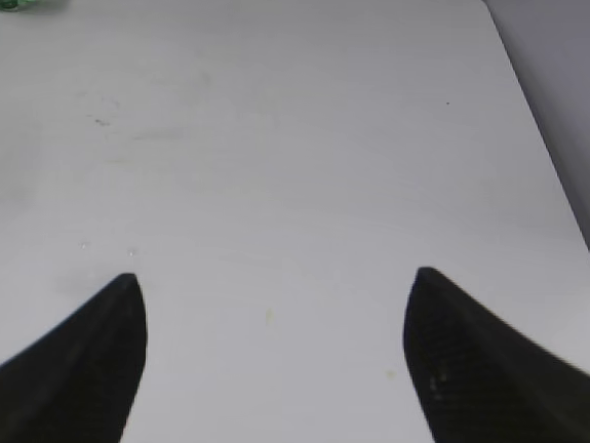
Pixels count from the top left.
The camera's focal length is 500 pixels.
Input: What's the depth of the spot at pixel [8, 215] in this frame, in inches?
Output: 14.3
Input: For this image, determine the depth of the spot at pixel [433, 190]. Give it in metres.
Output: 0.426
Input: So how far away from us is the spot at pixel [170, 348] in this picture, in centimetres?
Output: 32.2
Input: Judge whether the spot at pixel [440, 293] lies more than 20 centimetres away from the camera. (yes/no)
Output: No
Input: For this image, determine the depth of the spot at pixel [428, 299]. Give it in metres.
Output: 0.108
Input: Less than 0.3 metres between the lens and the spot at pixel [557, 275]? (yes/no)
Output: No
